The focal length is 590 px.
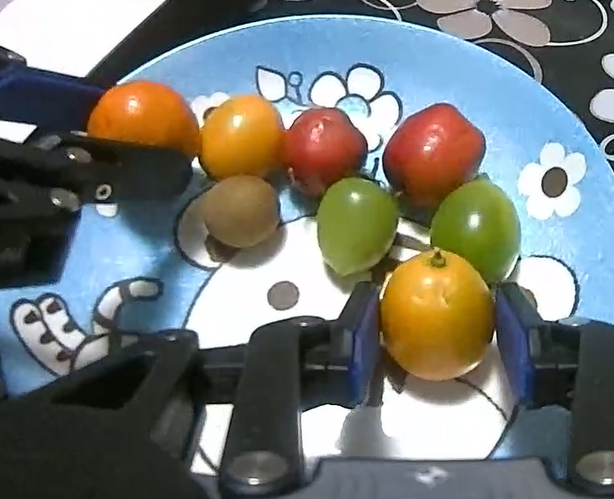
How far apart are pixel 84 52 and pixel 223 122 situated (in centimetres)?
13.5

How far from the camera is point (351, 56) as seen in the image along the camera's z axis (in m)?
0.235

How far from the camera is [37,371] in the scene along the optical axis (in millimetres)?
191

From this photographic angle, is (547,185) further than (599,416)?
Yes

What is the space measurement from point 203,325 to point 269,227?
0.040 m

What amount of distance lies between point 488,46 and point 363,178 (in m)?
0.112

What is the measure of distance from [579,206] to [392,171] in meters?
0.064

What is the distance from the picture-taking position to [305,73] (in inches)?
9.43

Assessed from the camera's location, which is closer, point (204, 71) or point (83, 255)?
point (83, 255)

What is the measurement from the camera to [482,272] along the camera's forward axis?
17.6cm

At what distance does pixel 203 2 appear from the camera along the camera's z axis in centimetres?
25.6

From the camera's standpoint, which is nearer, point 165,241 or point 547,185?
point 547,185

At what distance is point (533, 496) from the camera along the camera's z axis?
0.178ft

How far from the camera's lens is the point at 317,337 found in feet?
0.342

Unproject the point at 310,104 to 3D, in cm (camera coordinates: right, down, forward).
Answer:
(0.1, -5.9, 24.0)

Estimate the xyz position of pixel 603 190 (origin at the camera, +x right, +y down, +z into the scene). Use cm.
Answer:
(9.4, -1.7, 17.4)

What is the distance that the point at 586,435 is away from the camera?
63 millimetres
